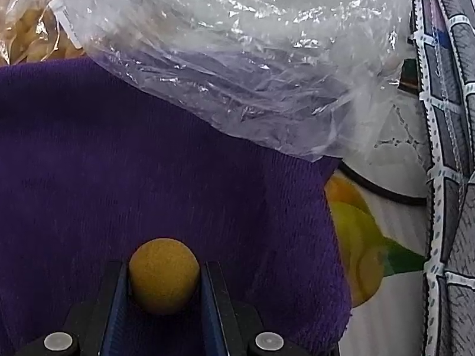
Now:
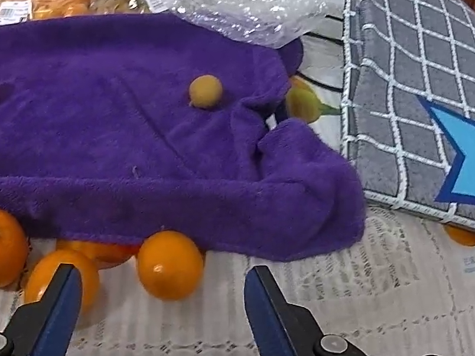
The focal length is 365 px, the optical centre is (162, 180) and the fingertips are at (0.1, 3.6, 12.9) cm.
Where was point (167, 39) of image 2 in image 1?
[96, 111]
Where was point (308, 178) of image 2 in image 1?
out of view
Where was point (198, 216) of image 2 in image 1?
out of view
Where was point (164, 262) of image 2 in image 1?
out of view
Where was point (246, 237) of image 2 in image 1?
out of view
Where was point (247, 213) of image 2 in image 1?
out of view
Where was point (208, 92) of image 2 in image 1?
[169, 283]
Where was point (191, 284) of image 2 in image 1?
out of view
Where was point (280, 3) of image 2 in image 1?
[313, 30]
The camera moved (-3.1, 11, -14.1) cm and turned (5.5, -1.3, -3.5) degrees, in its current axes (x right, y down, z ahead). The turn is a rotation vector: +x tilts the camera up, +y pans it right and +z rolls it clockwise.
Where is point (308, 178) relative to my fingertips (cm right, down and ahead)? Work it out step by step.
In image 1: out of view, so can't triangulate
Depth ≈ 16.9 cm
Right of the camera ≈ 7.1 cm
Down from the camera ≈ -0.1 cm
Offset = (right, down, depth) - fingertips = (7.1, -0.1, 16.9) - (0.1, 3.6, 12.9) = (7.0, -3.7, 4.0) cm
Between the fingers? no
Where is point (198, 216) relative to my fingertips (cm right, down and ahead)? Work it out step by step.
In image 1: out of view, so can't triangulate
Depth ≈ 17.8 cm
Right of the camera = (x - centre x) × depth / focal length = (198 - 162) × 17.8 / 365 = 1.8 cm
Down from the camera = (y - centre y) × depth / focal length = (216 - 180) × 17.8 / 365 = 1.8 cm
Offset = (right, down, depth) - fingertips = (1.8, 1.8, 17.8) - (0.1, 3.6, 12.9) = (1.7, -1.8, 4.9) cm
Between the fingers? no
